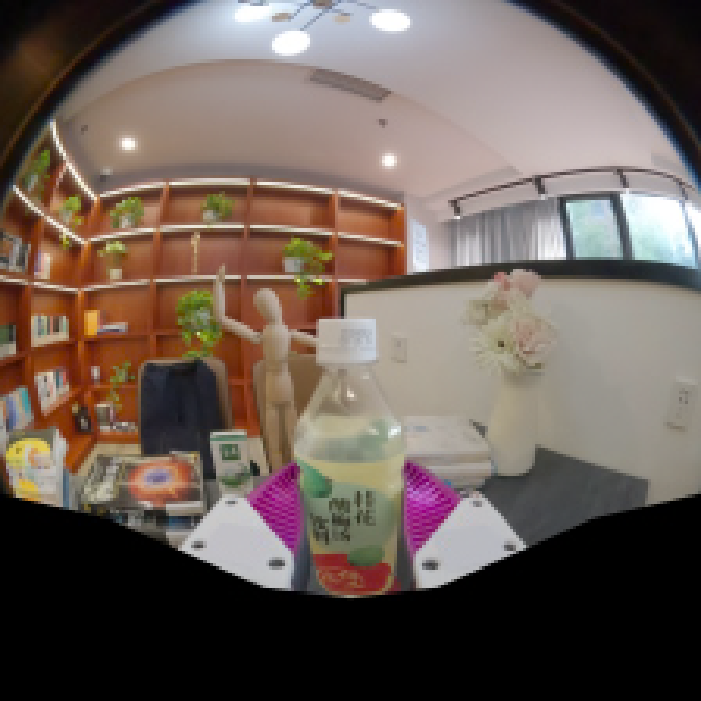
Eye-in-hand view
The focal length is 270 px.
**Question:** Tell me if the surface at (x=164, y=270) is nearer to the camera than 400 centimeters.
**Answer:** yep

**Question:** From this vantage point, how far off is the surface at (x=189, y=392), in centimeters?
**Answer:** That's 81.2 centimeters.

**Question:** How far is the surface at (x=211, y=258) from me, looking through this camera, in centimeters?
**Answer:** It's about 202.5 centimeters away.

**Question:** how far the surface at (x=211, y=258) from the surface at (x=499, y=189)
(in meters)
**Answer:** Somewhere around 2.697 meters.

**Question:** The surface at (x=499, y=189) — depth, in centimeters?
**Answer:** It's 196.9 centimeters away.

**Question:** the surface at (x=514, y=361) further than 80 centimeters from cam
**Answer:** nope

